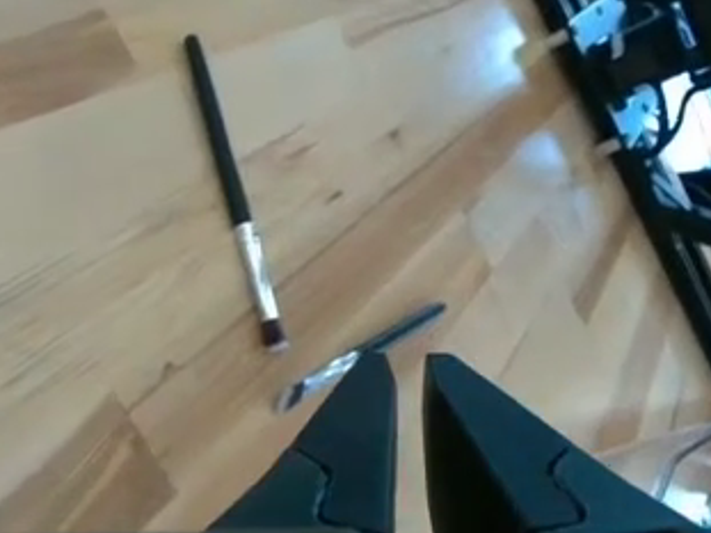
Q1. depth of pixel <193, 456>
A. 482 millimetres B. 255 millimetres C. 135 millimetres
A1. B

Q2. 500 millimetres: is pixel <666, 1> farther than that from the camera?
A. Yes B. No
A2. A

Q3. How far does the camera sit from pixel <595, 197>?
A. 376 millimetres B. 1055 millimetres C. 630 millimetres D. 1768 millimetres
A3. C

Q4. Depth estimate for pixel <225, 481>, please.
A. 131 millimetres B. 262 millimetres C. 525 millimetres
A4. B

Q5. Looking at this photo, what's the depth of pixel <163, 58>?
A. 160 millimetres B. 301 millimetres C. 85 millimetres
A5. B

